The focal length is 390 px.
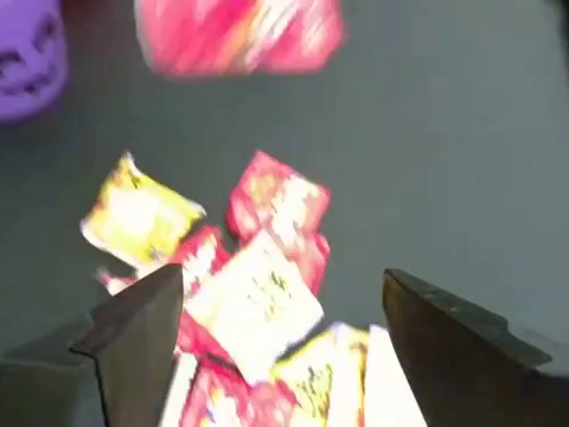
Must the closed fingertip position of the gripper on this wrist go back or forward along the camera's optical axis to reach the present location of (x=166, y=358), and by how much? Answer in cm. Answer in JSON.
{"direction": "back", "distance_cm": 2.2}

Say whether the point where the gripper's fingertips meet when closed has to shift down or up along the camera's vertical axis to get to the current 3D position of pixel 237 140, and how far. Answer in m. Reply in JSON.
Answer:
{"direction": "up", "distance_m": 0.084}

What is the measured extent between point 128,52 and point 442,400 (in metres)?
0.371

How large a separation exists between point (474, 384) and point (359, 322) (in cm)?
25.1

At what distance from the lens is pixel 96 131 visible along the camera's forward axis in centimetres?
31.2

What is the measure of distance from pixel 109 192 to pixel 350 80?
264 mm

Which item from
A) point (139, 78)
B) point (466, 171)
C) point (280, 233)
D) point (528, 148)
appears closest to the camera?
point (280, 233)

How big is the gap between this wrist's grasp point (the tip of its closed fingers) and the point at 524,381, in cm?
6.0

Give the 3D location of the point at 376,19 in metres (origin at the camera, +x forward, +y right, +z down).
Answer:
(0.445, 0.103, -0.220)

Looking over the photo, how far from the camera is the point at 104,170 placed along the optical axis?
303 mm

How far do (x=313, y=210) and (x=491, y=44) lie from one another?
1.084 feet

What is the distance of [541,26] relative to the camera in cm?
51.2

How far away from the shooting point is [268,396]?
0.271m

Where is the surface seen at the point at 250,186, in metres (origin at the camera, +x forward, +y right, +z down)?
(0.326, -0.029, -0.023)

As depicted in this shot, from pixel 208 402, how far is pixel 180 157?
0.633 ft

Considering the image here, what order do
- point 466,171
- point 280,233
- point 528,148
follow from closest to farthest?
point 280,233 → point 466,171 → point 528,148

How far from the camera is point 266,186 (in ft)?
1.082

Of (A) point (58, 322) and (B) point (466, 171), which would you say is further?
(B) point (466, 171)

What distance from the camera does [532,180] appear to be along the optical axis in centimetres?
41.6

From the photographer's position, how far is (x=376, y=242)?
34.4 centimetres

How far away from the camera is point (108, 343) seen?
6.2 centimetres

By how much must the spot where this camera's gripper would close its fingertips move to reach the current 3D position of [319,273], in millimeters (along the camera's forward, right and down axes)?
(207, 26, 30)

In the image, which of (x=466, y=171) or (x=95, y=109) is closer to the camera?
(x=95, y=109)

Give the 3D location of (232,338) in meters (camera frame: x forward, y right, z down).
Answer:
(0.265, -0.036, 0.087)

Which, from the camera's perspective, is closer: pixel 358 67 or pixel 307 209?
pixel 307 209

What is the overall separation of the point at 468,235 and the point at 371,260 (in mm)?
105

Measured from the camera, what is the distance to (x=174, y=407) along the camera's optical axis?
0.252 meters
